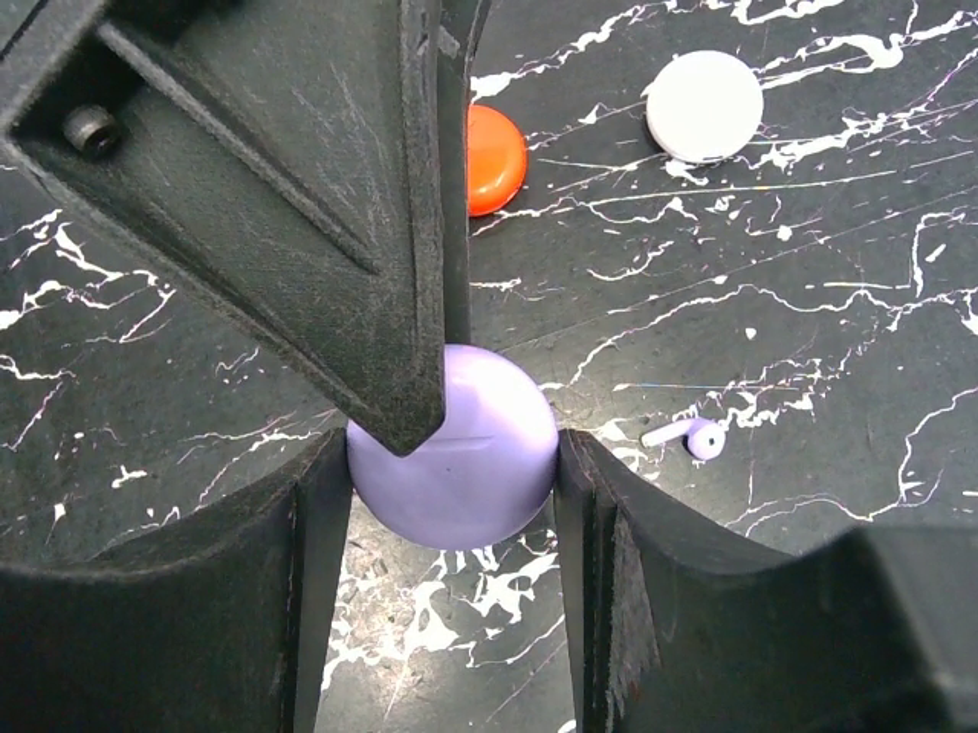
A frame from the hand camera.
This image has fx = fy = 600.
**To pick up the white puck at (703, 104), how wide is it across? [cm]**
5.1

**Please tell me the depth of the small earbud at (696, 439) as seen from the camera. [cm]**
24.3

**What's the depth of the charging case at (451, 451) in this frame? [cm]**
13.0

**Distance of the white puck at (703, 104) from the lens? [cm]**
25.9

